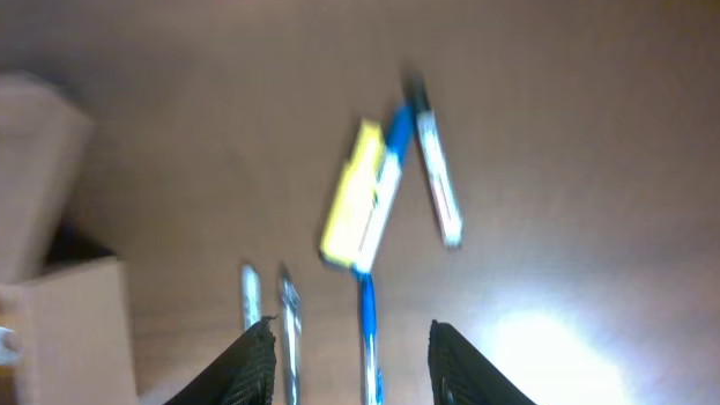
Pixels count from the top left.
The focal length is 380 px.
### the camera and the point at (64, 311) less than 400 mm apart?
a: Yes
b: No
a

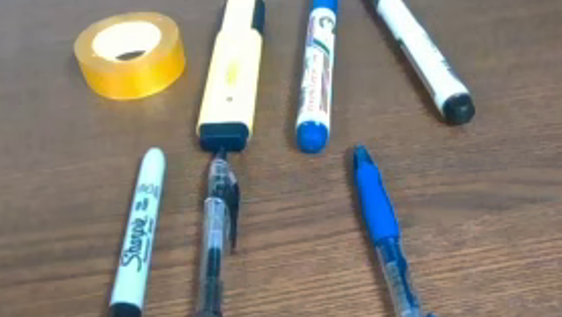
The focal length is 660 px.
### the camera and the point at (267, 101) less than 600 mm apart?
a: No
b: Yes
b

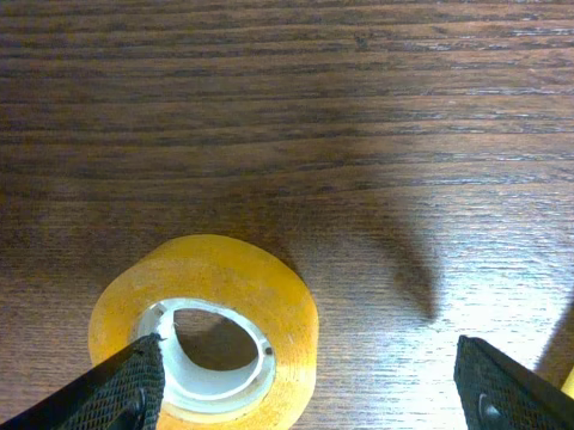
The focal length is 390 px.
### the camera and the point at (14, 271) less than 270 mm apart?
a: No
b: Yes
b

